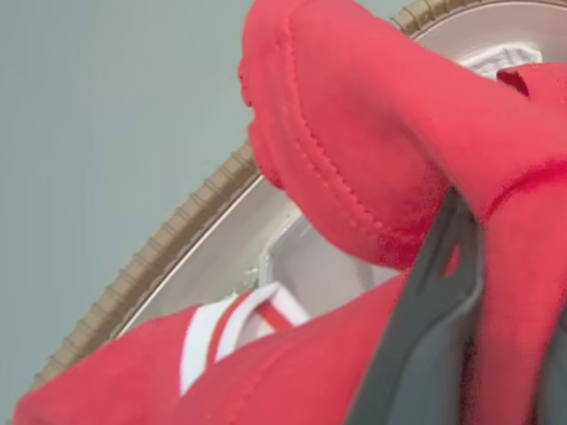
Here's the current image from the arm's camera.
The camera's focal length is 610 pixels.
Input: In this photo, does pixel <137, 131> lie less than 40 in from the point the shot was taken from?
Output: yes
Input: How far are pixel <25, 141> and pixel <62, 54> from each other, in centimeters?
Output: approx. 6.4 cm
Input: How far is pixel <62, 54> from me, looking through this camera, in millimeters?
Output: approx. 459 mm
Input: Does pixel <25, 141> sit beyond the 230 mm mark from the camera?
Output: yes
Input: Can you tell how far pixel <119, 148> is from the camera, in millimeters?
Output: approx. 427 mm
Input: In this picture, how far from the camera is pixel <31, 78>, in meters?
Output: approx. 0.459 m
